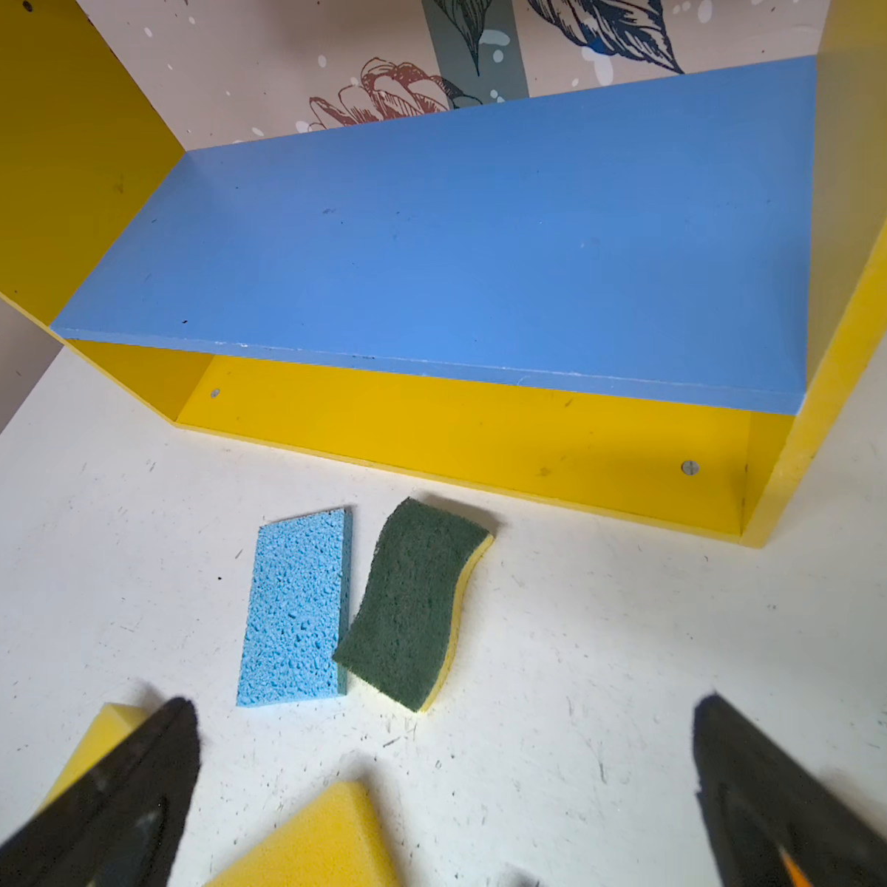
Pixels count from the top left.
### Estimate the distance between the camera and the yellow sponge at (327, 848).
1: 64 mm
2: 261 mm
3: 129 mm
2: 261 mm

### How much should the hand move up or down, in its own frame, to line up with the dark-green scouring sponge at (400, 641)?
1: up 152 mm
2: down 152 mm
2: down 152 mm

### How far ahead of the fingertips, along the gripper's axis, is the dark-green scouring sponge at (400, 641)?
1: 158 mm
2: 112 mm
1: 158 mm

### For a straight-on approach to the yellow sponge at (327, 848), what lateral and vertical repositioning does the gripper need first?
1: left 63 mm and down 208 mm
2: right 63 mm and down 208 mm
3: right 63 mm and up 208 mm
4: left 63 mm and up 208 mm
1: left 63 mm and down 208 mm

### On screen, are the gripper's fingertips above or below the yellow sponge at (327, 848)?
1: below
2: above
2: above

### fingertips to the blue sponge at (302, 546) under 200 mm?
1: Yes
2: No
2: No

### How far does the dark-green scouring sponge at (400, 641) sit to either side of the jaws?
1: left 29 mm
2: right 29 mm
1: left 29 mm

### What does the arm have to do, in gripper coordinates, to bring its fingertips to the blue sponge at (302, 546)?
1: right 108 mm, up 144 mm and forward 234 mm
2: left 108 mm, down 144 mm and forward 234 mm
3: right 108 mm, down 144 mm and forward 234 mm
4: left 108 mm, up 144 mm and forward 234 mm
2: left 108 mm, down 144 mm and forward 234 mm

